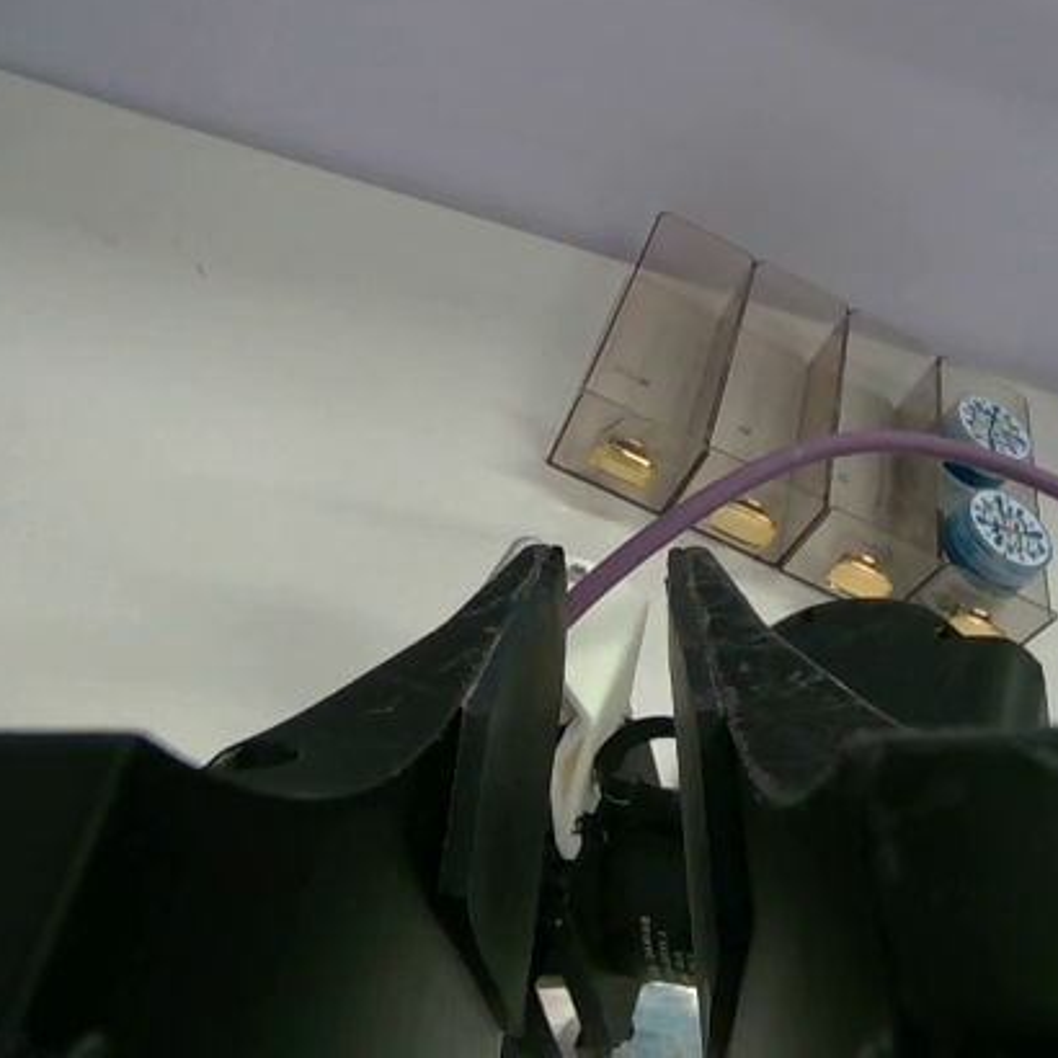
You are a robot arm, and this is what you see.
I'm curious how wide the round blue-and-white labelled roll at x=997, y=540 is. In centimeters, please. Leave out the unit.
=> 6.0
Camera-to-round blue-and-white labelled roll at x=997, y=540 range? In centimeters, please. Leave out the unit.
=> 61.7
